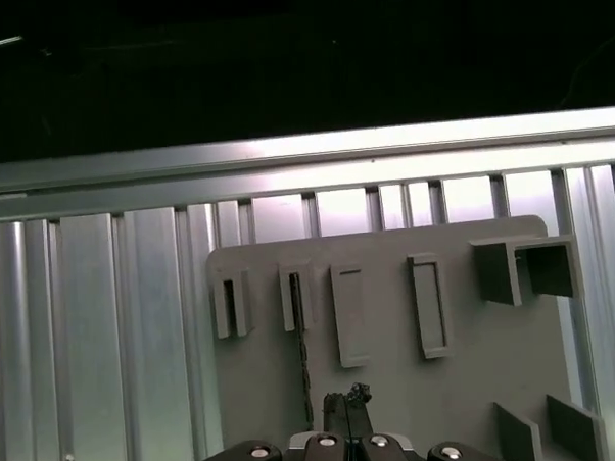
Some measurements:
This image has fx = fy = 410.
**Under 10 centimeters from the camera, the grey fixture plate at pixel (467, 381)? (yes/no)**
No

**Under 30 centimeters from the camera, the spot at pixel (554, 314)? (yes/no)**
Yes

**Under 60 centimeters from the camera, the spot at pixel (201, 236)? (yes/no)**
Yes

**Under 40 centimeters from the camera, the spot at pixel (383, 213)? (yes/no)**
Yes

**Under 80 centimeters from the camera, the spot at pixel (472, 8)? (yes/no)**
No

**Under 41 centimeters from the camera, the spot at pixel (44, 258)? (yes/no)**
Yes

